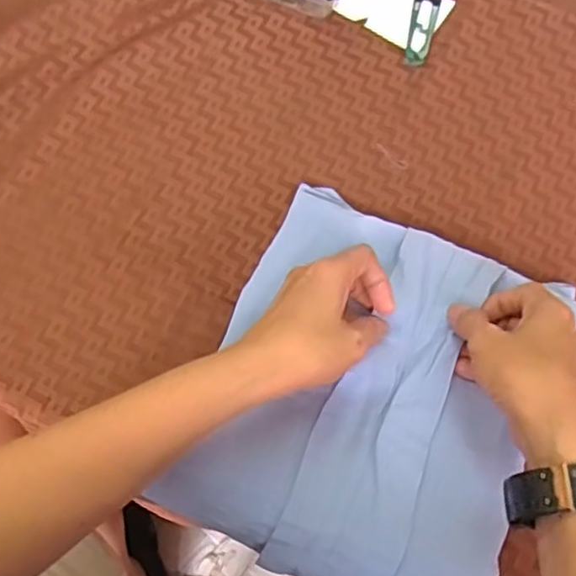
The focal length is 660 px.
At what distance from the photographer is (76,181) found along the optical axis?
1.755ft

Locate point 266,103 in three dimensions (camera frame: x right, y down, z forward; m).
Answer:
(-0.020, -0.159, 0.586)

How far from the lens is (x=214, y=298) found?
50.5 cm

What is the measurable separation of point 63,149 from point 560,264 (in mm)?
416

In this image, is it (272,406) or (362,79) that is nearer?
(272,406)

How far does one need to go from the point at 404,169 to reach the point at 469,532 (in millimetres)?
299

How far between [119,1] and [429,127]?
29.6 centimetres

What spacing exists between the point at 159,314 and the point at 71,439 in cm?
18.1

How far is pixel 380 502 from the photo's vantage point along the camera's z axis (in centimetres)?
39.8

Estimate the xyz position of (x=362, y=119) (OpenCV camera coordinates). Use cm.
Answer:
(6.4, -14.4, 58.7)

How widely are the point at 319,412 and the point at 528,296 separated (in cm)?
15.7

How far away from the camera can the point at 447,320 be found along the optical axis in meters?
0.470

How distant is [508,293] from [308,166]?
199mm

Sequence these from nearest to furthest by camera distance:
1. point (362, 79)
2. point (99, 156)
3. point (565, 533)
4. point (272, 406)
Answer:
point (565, 533) < point (272, 406) < point (99, 156) < point (362, 79)

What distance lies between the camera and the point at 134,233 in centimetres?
52.2

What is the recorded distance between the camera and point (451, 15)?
2.093 ft

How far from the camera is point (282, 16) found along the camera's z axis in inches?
24.62

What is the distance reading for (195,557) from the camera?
1.009 metres

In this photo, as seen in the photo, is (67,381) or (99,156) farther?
(99,156)

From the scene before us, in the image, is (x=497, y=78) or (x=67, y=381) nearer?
(x=67, y=381)

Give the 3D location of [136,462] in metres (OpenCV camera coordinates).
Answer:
(-0.080, 0.092, 0.337)

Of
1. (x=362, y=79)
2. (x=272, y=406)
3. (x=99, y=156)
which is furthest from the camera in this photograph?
(x=362, y=79)

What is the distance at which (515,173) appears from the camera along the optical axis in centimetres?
57.6
